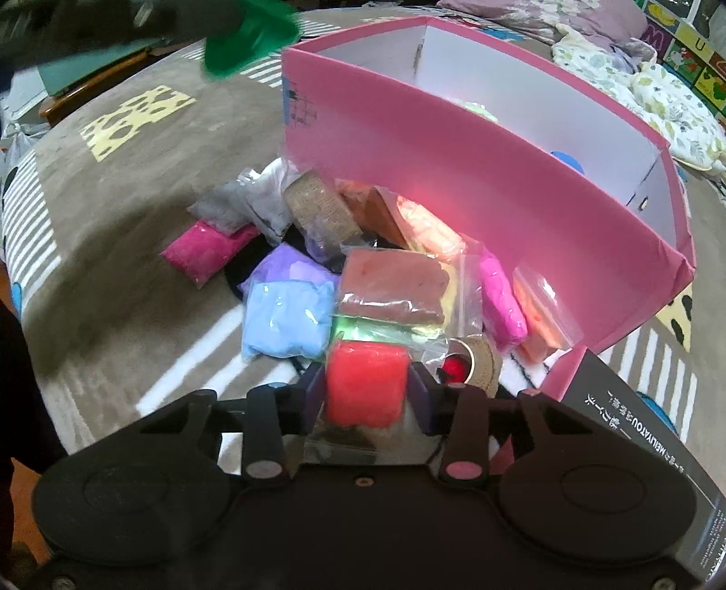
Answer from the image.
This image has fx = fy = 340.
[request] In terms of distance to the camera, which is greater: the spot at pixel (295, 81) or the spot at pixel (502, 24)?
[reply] The farther one is the spot at pixel (502, 24).
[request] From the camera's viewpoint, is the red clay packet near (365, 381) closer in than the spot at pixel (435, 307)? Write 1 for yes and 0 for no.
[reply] 1
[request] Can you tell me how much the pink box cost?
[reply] No, I can't tell its price.
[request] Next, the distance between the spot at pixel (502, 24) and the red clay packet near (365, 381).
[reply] Approximately 1161 mm.
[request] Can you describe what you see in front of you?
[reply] I see a pile of colourful, soft-looking packets in clear plastic beside an open pink box on a patterned cloth, with my black gripper reaching in among them.
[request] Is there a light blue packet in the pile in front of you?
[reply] Yes, there is a light blue packet in the pile.
